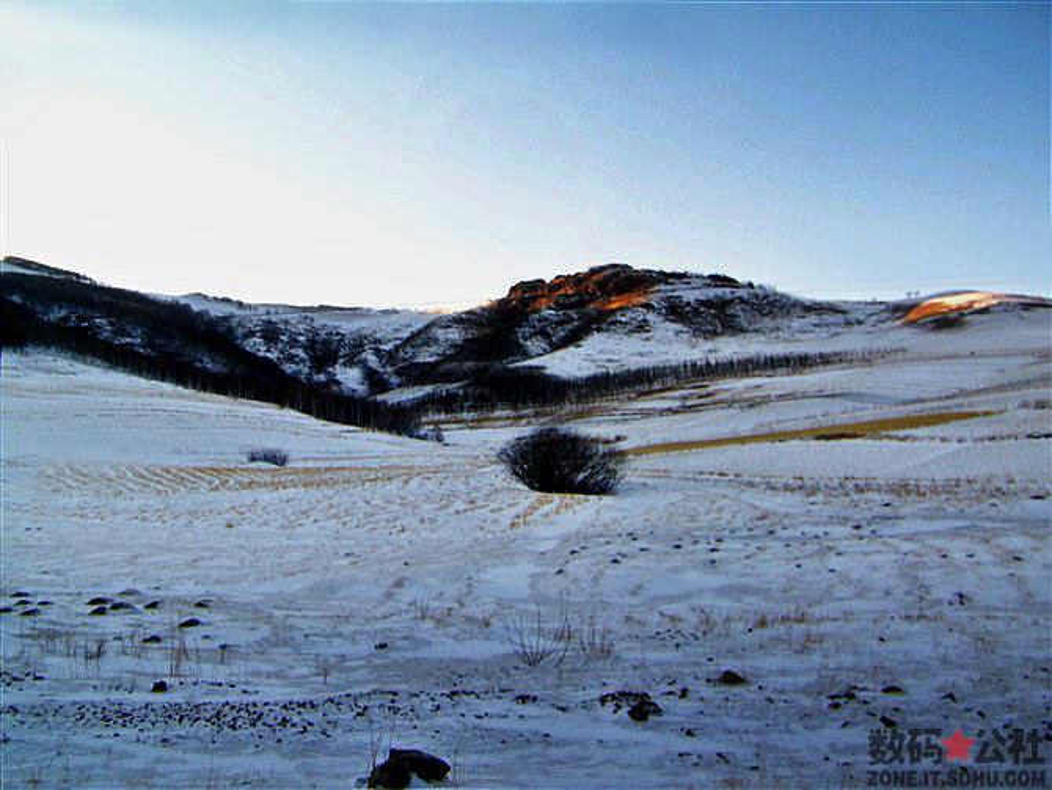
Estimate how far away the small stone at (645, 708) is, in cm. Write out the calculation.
Edges: (627, 711), (663, 711)
True size ≈ 33.0 cm
Size in the image = 663 − 627 = 36 px
Focal length ≈ 660 px
Distance = focal length × true size ÷ size in the image = 660 × 33.0 ÷ 36 = 605.0 cm
